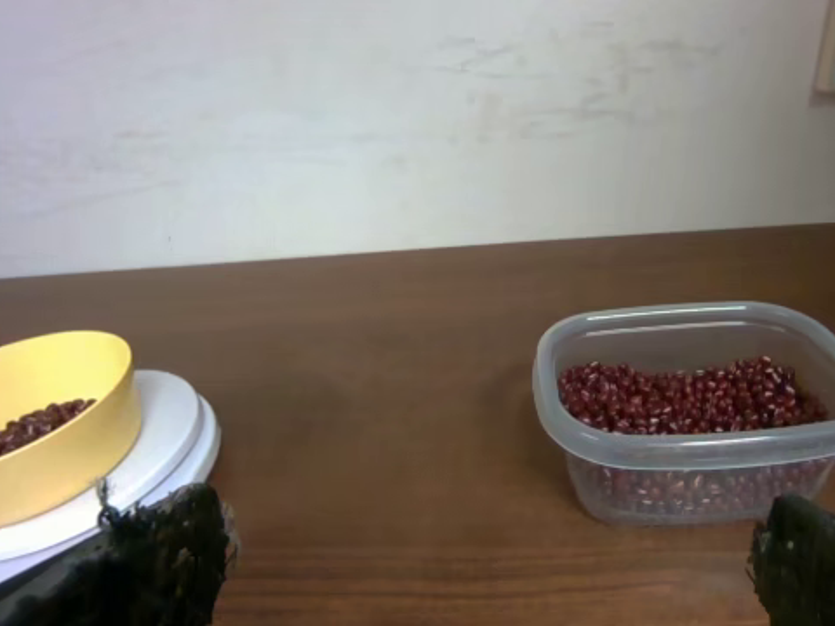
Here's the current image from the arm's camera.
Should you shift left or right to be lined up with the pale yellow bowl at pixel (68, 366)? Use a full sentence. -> The side of the gripper that the pale yellow bowl at pixel (68, 366) is on is the left.
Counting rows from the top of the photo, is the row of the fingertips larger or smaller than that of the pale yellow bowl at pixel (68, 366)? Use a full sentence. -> The row number is larger for the fingertips.
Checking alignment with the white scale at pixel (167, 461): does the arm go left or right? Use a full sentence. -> With the gripper as reference, the white scale at pixel (167, 461) sits to the left.
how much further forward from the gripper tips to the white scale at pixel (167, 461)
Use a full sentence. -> Along the tool axis, the white scale at pixel (167, 461) sits beyond the tool tip by 17.3 cm.
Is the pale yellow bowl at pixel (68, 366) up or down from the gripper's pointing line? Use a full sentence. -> In the tool frame, pointing straight at the pale yellow bowl at pixel (68, 366) requires the gripper to move down.
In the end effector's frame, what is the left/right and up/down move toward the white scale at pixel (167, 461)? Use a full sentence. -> To center the white scale at pixel (167, 461) on the tool axis, the gripper moves 18.2 cm left and 13.2 cm down.
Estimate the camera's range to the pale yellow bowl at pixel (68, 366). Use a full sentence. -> The estimated depth of the pale yellow bowl at pixel (68, 366) from the camera is 33.7 cm.
